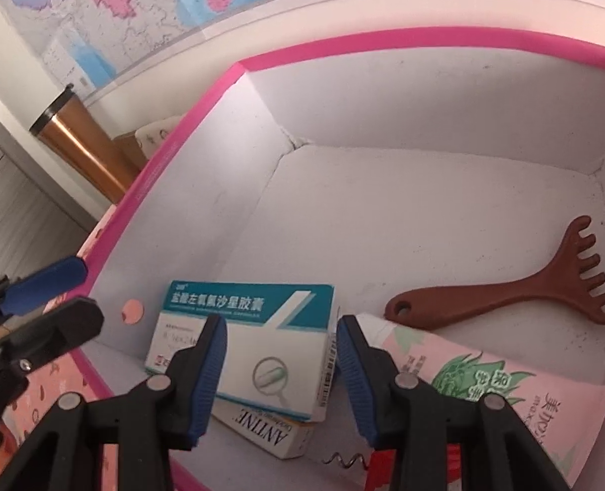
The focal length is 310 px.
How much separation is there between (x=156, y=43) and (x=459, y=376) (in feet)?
1.384

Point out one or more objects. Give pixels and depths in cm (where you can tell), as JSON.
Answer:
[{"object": "red handle", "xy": [379, 470], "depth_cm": 11.2}, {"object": "pink tube", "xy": [492, 383], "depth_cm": 10.7}, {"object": "pink-rimmed box", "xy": [397, 39], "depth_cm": 16.1}, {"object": "teal-and-white medicine carton", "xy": [252, 342]}, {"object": "brown comb-like scraper", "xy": [516, 290], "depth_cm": 14.1}]

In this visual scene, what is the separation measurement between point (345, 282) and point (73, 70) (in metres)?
0.592

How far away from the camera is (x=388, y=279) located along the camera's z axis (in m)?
0.194

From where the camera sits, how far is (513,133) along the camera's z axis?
0.575 ft

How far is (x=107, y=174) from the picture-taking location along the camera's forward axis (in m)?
0.371

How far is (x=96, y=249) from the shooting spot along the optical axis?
0.527ft

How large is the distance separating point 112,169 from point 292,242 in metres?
0.314

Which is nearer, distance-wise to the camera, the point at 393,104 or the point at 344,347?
the point at 344,347

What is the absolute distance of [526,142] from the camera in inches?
6.87

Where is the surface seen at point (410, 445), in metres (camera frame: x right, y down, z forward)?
(0.024, 0.043, 0.054)

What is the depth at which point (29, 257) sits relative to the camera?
97.7cm

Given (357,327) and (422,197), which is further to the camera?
(422,197)

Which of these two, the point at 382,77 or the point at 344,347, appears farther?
the point at 382,77

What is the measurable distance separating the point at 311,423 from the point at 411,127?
8.53 inches

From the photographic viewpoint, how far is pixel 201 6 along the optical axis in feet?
0.725

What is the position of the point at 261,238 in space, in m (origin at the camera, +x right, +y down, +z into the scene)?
(-0.034, -0.006, 0.258)

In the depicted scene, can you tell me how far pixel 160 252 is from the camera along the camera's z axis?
0.205 meters
